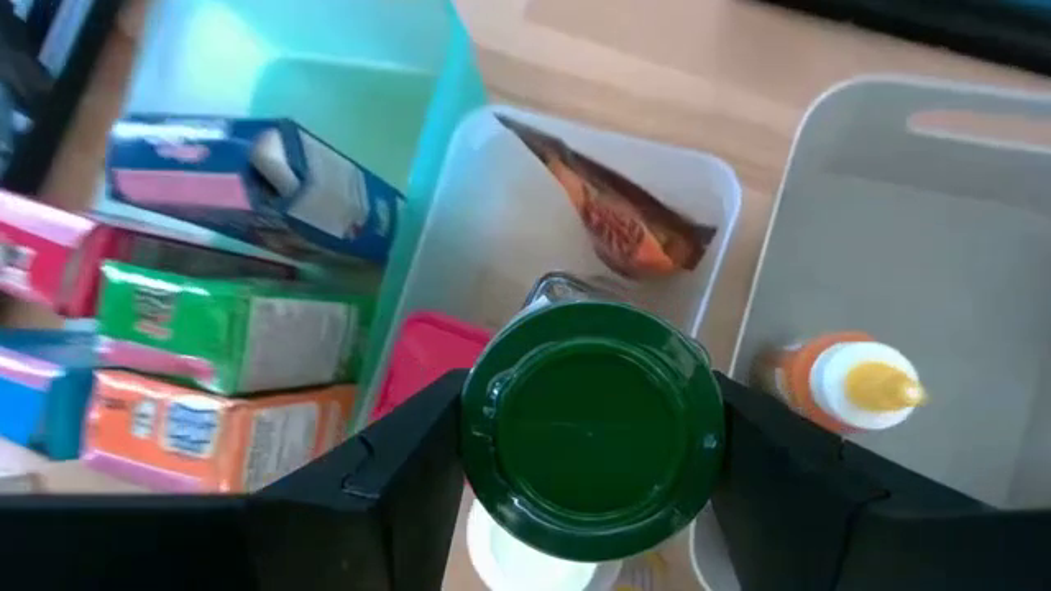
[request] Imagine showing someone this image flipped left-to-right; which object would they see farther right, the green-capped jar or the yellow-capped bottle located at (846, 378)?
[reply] the green-capped jar
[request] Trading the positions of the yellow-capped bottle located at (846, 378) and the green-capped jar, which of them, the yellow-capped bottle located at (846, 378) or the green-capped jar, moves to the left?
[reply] the yellow-capped bottle
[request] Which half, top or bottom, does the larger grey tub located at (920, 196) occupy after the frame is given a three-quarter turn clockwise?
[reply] top
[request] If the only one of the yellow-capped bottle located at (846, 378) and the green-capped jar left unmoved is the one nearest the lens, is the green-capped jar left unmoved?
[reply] yes
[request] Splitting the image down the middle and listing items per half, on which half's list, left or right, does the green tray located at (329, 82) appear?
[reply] left
